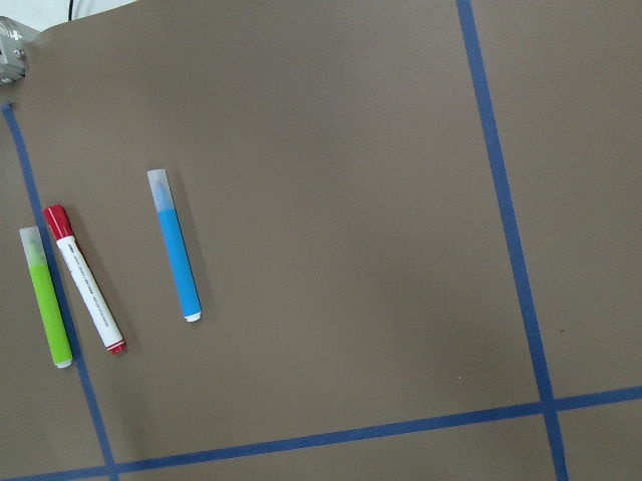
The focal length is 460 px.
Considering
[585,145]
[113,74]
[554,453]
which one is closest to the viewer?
[585,145]

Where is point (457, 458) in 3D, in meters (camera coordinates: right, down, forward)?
(0.111, 0.179, 0.376)

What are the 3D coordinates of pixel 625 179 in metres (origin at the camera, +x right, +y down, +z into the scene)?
(0.220, -0.043, 0.334)

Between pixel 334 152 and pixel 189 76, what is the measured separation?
0.140 metres

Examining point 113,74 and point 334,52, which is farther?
point 113,74

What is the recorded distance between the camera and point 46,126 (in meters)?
0.418

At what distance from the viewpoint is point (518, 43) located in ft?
1.112

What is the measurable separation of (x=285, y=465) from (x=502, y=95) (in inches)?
13.90

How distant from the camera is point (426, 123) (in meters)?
0.356

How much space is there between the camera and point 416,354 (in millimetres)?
374

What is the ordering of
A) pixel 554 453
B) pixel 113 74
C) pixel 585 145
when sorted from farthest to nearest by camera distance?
pixel 113 74 → pixel 554 453 → pixel 585 145

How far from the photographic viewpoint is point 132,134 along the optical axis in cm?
40.3

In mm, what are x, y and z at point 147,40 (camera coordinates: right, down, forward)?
(-147, -168, 392)

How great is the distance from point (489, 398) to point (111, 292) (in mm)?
338

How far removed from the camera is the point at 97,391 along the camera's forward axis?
0.435 m

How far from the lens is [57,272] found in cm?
43.3

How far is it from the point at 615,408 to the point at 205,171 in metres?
0.375

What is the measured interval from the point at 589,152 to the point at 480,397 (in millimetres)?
204

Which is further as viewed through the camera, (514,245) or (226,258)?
(226,258)

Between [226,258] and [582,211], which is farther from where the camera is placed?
[226,258]

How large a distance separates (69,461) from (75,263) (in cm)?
19.9

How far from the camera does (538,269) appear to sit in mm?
351

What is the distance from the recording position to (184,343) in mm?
413
